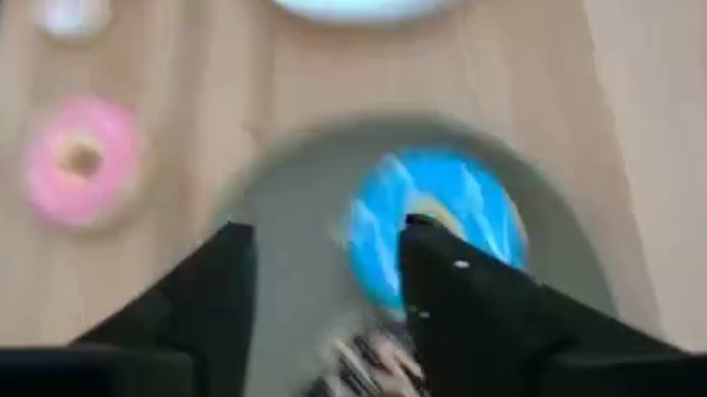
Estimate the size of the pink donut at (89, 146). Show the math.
Real span ≈ 7.6 cm
Edge pixels: (48, 217), (121, 107)
Apparent span = √((121 − 48)² + (217 − 107)²) = 132 px
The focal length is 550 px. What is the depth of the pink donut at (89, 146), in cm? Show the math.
Distance from the camera = focal length × real span / apparent span = 550 × 7.6 / 132 = 31.7 cm
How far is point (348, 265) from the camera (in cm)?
28.1
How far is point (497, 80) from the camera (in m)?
0.304
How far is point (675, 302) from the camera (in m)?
0.245
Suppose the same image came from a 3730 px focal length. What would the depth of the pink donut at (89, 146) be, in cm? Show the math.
Distance from the camera = focal length × real span / apparent span = 3730 × 7.6 / 132 = 214.8 cm
